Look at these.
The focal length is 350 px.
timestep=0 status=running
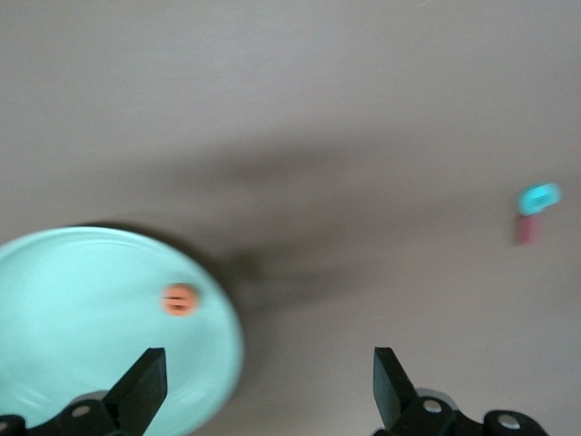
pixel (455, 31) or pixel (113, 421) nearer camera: pixel (113, 421)
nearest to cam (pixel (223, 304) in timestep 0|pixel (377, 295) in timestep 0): pixel (223, 304) in timestep 0
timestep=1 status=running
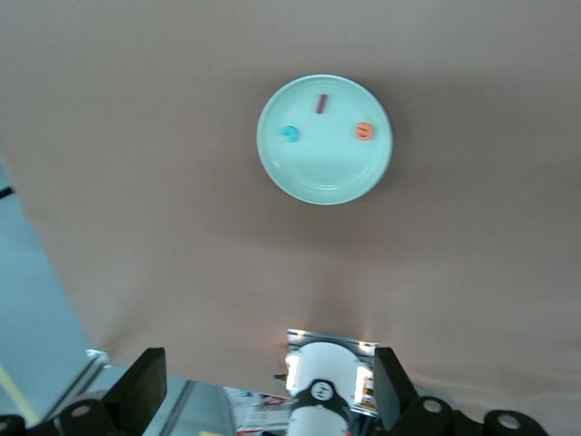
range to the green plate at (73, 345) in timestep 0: 27.7 centimetres
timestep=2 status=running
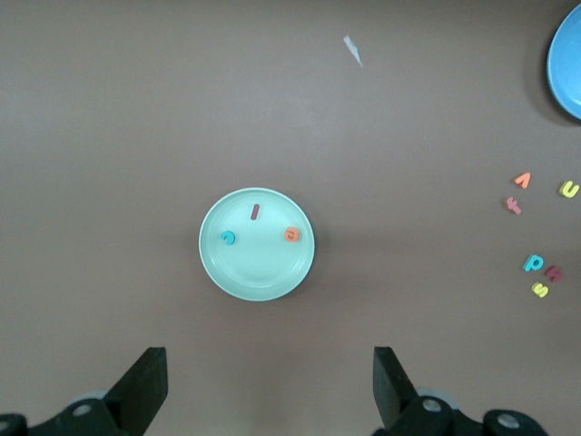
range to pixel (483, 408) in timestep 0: 35.9 centimetres
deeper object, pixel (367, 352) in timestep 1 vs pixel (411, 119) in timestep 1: pixel (367, 352) in timestep 1
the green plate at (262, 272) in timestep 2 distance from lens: 62.6 centimetres
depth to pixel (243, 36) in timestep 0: 22.7 centimetres
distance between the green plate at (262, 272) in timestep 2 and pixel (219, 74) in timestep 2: 34.3 centimetres
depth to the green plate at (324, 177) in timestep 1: 56.2 centimetres
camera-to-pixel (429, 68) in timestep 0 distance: 24.7 centimetres
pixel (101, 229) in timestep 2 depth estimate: 62.4 centimetres
